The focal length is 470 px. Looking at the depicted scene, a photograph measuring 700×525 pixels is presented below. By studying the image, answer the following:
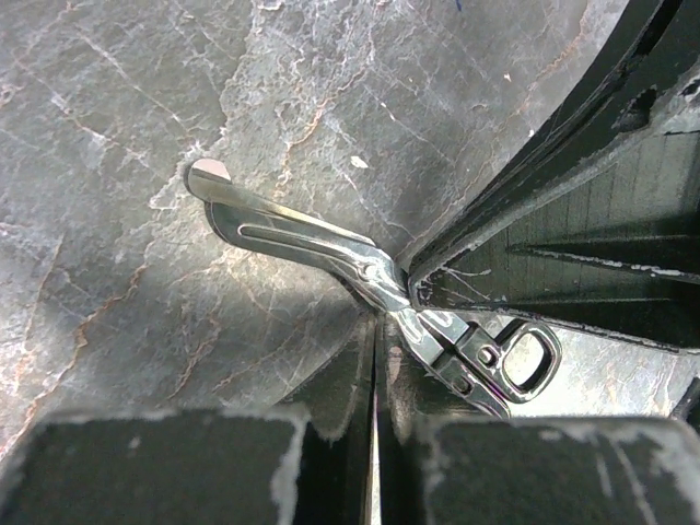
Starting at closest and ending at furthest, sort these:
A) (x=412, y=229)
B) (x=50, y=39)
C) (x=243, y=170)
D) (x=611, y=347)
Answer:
(x=50, y=39)
(x=243, y=170)
(x=412, y=229)
(x=611, y=347)

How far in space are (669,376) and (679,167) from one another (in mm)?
210

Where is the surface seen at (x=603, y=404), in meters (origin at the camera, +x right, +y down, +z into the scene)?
(0.125, 0.070, 0.224)

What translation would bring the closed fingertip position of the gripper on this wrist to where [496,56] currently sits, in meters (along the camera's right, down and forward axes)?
(0.045, -0.094, 0.020)

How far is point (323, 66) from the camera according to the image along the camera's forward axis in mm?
138

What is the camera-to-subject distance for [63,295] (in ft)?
0.371

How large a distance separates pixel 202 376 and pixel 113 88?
75 mm

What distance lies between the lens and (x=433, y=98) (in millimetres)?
158

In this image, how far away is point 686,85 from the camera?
3.03 inches

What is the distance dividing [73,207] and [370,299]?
83 millimetres

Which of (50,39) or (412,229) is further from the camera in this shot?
(412,229)

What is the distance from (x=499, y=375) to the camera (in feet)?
0.565

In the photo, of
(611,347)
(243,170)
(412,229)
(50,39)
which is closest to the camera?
(50,39)

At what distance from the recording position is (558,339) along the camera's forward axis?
7.79 inches

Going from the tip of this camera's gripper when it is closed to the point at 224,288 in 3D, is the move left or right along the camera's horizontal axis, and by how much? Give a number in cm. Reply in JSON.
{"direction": "left", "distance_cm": 4.2}

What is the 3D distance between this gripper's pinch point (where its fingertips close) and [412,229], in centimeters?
3.4

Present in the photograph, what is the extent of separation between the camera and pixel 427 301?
0.142 metres

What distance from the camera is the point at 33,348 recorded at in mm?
111

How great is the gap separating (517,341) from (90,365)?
141 millimetres

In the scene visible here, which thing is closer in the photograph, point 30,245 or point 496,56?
point 30,245

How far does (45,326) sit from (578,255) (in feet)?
0.418

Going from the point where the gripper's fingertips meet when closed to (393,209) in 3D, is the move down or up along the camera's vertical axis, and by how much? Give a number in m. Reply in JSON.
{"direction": "up", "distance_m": 0.036}

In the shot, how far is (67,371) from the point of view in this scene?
4.52 inches

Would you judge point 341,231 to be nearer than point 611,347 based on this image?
Yes

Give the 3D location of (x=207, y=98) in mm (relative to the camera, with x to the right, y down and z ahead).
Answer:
(-36, -42, 124)

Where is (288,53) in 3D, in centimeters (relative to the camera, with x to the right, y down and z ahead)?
(-1.7, -5.8, 13.3)

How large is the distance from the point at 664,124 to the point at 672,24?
22 millimetres
